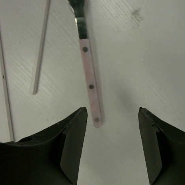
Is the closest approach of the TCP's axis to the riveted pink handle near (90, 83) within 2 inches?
yes

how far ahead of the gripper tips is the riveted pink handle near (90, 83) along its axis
55 millimeters

